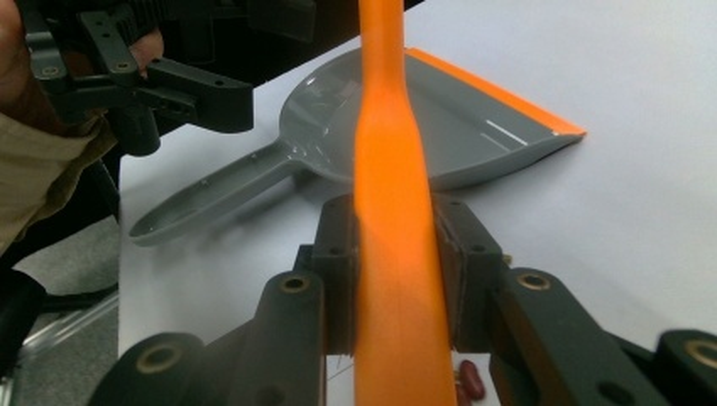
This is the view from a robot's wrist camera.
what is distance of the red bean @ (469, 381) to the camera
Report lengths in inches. 5.7in from the camera.
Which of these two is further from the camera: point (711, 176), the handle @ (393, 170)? Looks like point (711, 176).
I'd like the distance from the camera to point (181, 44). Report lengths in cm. Estimated at 21.5cm.
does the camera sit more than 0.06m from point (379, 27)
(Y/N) Y.
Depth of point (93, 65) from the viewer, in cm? Around 15.6cm.
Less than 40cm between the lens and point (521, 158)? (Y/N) Y.
